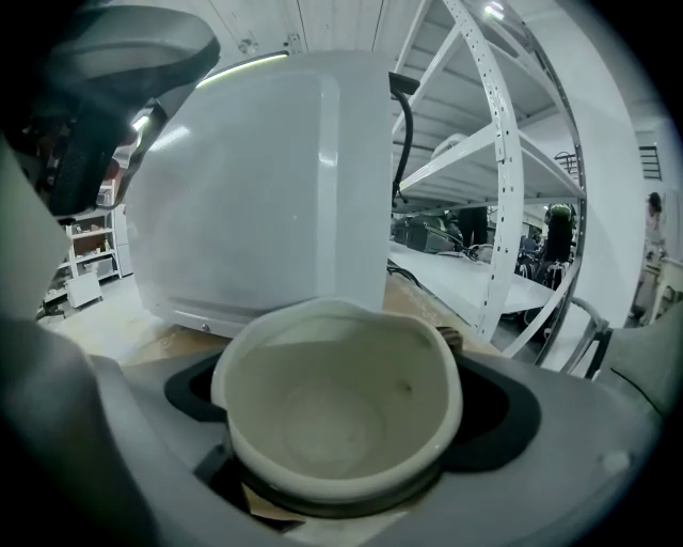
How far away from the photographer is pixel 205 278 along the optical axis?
0.107 m

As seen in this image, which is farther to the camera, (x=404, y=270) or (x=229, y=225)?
(x=404, y=270)

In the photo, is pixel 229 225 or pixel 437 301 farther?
pixel 437 301

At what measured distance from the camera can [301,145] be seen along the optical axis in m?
0.090

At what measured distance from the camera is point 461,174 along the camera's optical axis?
43.9 centimetres

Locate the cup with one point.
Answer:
[336,417]

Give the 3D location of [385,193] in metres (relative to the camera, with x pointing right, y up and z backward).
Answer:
(0.031, 0.051, -0.099)

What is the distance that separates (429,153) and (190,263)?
1.580 meters

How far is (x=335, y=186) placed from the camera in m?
0.098

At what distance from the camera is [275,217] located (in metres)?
0.106

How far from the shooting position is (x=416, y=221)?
3.500 feet

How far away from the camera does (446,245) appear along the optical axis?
0.930 meters

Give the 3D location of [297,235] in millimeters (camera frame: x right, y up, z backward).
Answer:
(-29, 24, -107)

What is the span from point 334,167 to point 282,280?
0.082 metres

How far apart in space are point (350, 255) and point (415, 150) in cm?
144.2

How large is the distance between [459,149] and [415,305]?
44.8cm

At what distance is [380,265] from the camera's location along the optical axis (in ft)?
0.352

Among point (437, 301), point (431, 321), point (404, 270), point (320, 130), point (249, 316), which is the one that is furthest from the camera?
point (404, 270)
